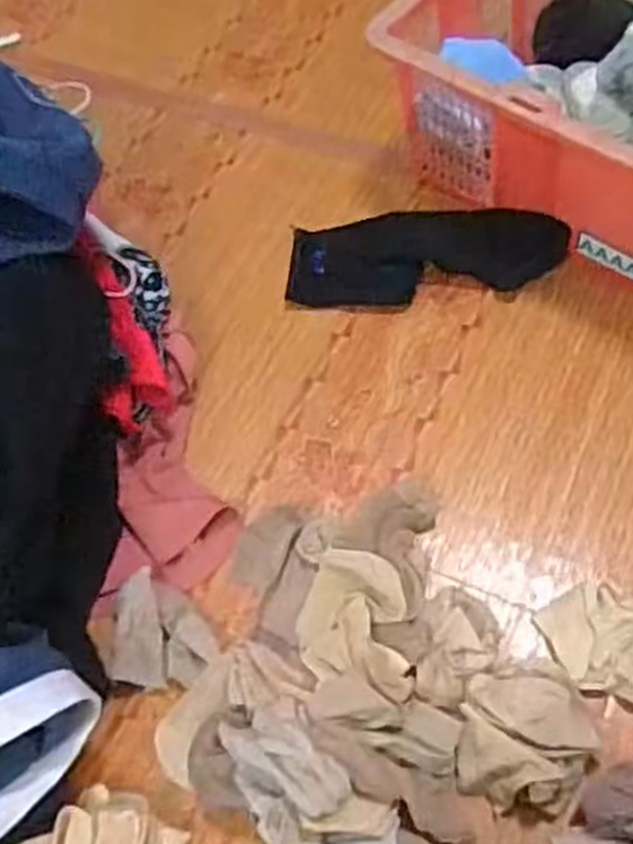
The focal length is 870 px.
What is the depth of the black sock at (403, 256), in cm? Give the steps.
Opposite edges: (289, 264), (568, 253)
True span ≈ 24.4 cm
Apparent span = √((568 - 289)² + (264 - 253)²) = 279 px
Depth = focal length · true span / apparent span = 870 · 24.4 / 279 = 76.1 cm
